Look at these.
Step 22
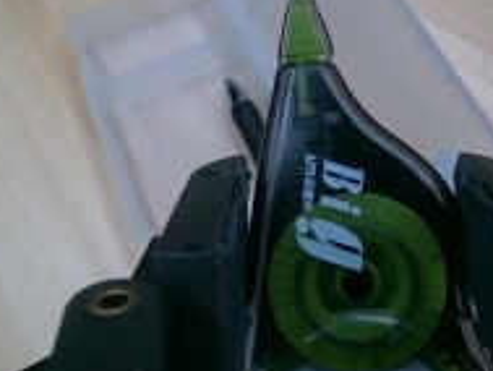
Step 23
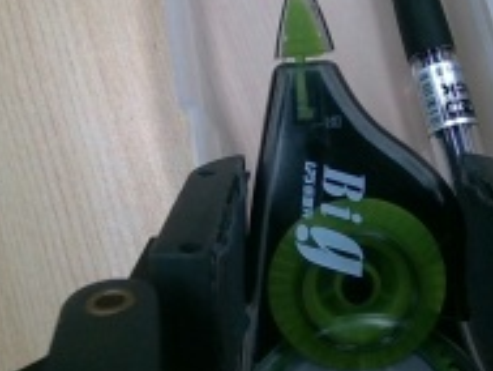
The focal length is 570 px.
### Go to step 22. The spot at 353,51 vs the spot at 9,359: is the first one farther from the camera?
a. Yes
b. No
a

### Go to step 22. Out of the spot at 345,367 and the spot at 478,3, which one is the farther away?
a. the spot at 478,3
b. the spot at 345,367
a

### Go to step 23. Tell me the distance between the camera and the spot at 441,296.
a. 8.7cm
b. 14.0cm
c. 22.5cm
a

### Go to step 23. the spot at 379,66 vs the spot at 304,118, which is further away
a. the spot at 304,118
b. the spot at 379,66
b

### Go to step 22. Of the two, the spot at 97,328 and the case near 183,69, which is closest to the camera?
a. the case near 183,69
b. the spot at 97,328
b

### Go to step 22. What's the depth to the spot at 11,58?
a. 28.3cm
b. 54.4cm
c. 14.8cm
a

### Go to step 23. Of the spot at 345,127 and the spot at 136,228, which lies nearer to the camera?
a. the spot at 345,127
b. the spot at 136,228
a

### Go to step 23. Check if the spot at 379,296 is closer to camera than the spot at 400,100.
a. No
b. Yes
b

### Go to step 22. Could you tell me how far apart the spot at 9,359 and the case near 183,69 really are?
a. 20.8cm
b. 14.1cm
b

